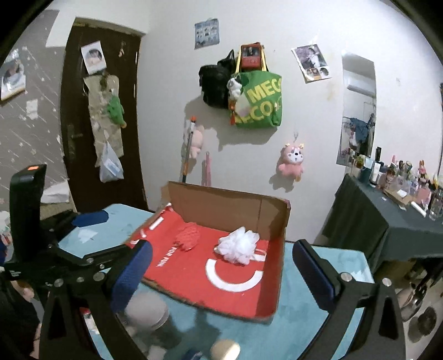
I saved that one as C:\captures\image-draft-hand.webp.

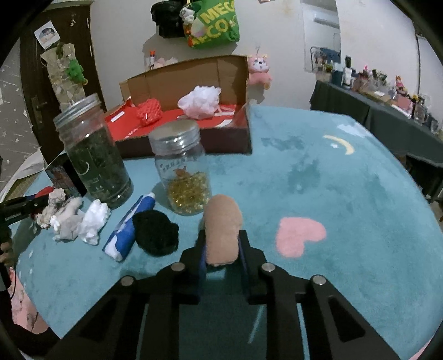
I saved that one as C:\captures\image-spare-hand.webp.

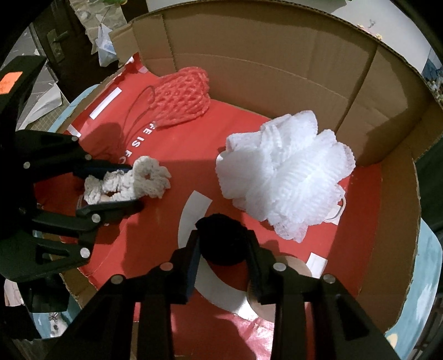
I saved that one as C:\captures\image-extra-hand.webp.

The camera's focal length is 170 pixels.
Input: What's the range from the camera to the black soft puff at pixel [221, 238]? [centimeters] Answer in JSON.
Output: {"answer_cm": 11.2}
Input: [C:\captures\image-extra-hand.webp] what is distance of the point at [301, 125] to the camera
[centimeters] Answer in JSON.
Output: {"answer_cm": 9.3}
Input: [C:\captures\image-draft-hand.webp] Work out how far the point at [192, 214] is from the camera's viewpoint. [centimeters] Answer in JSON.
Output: {"answer_cm": 51.3}
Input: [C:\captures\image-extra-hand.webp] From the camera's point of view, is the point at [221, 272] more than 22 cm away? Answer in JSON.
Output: {"answer": false}
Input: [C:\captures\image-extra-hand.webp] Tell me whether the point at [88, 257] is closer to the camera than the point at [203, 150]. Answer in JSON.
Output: {"answer": true}
